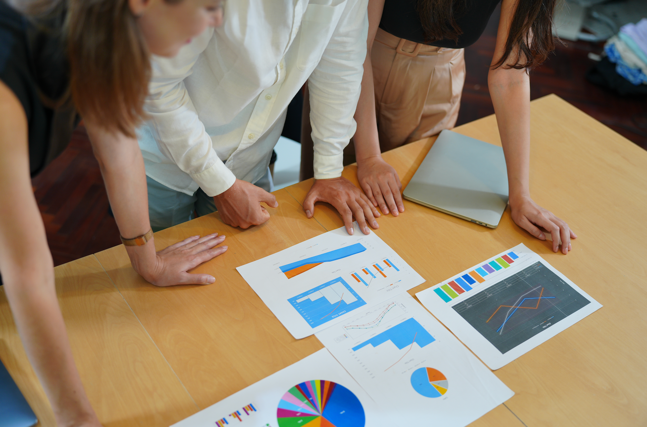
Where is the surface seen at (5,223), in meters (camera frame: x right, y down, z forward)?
(-0.38, 0.01, 0.56)

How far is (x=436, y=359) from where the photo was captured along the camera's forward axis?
0.85 metres

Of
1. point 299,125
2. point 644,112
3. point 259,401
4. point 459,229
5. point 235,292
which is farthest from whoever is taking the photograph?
point 644,112

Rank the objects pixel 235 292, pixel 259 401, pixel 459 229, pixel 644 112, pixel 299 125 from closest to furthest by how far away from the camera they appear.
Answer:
pixel 259 401
pixel 235 292
pixel 459 229
pixel 299 125
pixel 644 112

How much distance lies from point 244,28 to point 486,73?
2905mm

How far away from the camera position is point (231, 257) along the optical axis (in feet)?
3.34

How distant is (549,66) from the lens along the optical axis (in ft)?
11.6

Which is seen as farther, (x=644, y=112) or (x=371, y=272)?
(x=644, y=112)

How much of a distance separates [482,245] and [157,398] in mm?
773

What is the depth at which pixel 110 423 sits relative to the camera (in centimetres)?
73

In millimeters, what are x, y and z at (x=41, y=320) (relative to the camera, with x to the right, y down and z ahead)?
(-378, 144, 625)

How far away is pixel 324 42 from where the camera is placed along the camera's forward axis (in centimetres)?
102

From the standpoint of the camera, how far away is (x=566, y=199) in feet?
4.12

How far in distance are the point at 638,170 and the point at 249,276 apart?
1.19 meters

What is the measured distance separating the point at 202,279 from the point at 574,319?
77 cm

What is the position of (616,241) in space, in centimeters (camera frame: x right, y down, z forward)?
(73, 7, 115)

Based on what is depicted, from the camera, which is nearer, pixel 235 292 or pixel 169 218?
pixel 235 292

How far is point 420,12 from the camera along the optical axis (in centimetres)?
119

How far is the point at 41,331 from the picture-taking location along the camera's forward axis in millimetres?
628

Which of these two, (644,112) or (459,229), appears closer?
(459,229)

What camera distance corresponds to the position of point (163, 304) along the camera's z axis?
910 millimetres

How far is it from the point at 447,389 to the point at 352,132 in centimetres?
71

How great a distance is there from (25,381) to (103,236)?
141 centimetres
